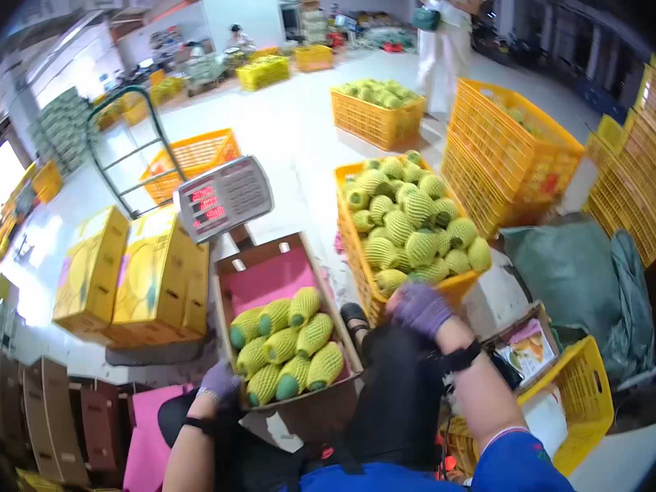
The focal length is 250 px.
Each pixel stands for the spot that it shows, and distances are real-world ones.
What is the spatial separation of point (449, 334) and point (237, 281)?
592 mm

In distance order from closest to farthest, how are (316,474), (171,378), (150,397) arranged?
(316,474)
(150,397)
(171,378)

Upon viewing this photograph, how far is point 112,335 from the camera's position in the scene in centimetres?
60.5

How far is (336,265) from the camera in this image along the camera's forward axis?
1.059 metres

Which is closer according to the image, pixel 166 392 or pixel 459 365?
pixel 459 365

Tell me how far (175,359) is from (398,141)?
5.518ft

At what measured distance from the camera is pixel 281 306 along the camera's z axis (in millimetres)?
586

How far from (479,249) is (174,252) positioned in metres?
0.925

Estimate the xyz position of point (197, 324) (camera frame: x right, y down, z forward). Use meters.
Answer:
(-0.419, 0.247, 0.702)

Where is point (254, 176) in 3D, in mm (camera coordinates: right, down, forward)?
(-185, -178, 606)

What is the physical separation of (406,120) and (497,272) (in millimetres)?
1065

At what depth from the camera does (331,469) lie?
31.4 centimetres

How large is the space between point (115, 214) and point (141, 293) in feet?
1.168

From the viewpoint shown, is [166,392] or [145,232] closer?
[166,392]

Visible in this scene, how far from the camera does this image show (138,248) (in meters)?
0.685

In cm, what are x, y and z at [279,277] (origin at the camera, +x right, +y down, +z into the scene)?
(-14.0, 9.1, 71.4)

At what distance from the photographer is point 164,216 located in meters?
0.771

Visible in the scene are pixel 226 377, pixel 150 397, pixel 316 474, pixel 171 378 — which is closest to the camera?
pixel 316 474

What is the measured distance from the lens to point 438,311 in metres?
0.357

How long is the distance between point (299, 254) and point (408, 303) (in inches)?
16.16

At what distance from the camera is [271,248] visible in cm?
72.3

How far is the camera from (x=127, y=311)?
1.827ft

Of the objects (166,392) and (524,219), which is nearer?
(166,392)
